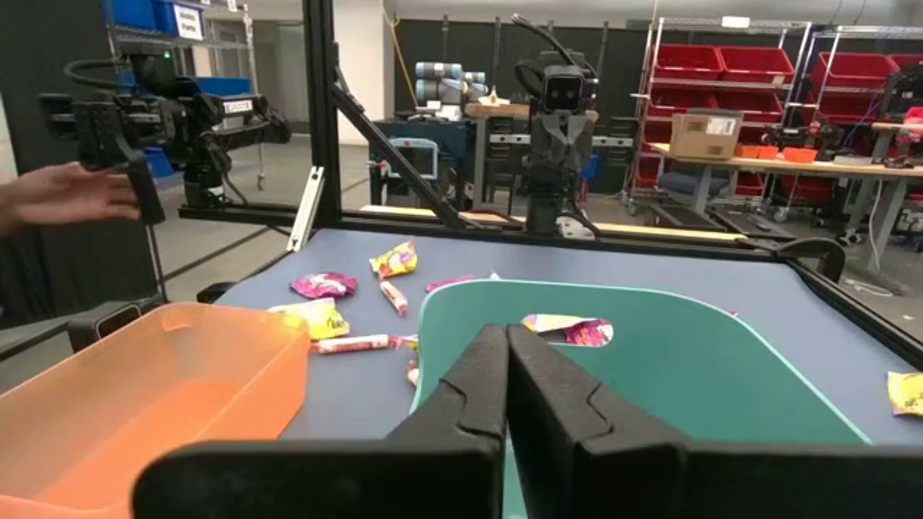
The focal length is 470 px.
<question>How far into the scene is the orange bin at column 191, row 379, counting from the camera?
A: 3.8 inches
B: 7.5 inches
C: 1.9 inches
D: 14.9 inches</question>
<answer>D</answer>
<question>Left or right: where is the orange bin at column 191, row 379 relative to the jaws?
A: right
B: left</question>
<answer>B</answer>
